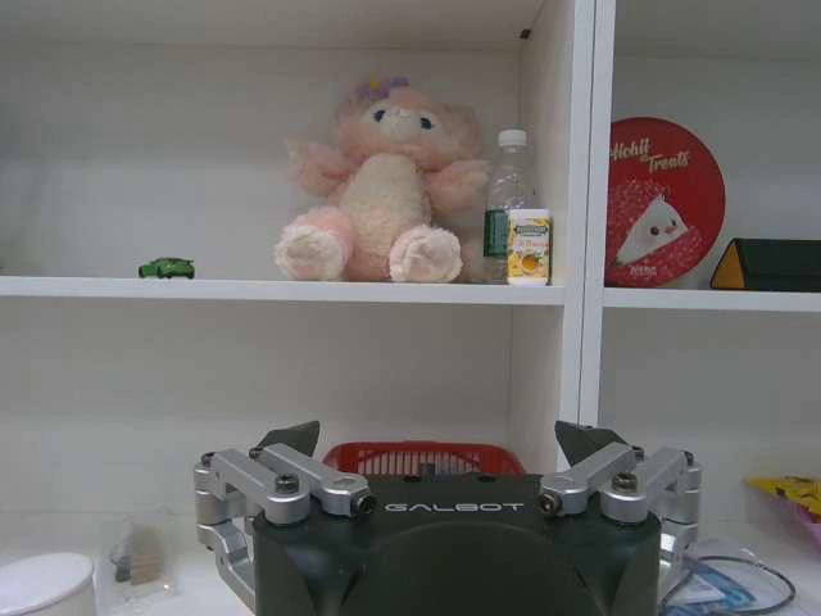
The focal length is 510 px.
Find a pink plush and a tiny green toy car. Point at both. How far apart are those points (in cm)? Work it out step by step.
Pink plush: at (403, 167), depth ≈ 60.1 cm
Tiny green toy car: at (167, 266), depth ≈ 57.0 cm
Gap in the image plane ≈ 29.3 cm
Depth gap = 60.1 - 57.0 = 3.1 cm
Distance = sqrt(gap in the image plane^2 + depth gap^2) = sqrt(29.3^2 + 3.1^2) = 29.5 cm
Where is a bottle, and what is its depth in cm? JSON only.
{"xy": [511, 191], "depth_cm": 58.2}
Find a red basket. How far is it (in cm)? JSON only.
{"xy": [412, 456], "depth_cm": 73.0}
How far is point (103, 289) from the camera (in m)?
0.480
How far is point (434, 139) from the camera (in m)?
0.612
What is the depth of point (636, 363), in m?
0.741
